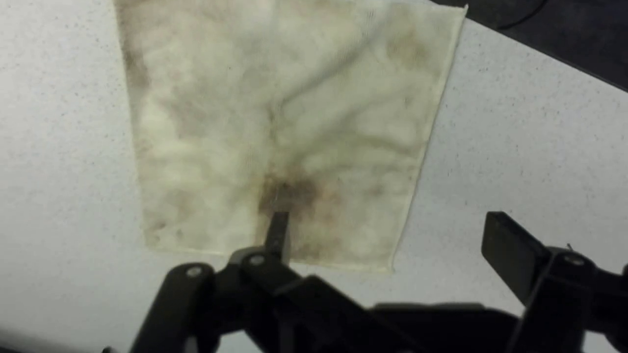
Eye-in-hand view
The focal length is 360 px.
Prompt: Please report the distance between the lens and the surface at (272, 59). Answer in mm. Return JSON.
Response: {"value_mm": 326}

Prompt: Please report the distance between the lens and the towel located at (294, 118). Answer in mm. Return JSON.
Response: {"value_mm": 350}

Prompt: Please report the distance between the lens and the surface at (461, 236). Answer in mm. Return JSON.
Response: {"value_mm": 403}

